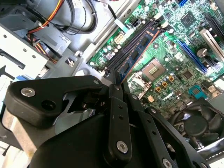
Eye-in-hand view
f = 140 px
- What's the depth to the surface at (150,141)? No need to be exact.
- Approx. 7 cm.
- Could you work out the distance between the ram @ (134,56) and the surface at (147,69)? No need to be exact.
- Approx. 17 cm.
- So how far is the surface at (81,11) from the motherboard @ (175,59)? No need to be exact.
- Approx. 21 cm.
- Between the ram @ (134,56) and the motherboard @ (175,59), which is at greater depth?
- The motherboard.
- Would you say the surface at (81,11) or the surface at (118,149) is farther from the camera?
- The surface at (81,11).
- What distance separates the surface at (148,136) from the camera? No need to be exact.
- Approx. 8 cm.
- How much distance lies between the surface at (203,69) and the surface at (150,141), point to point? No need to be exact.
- Approx. 30 cm.
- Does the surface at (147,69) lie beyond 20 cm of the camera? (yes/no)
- Yes.
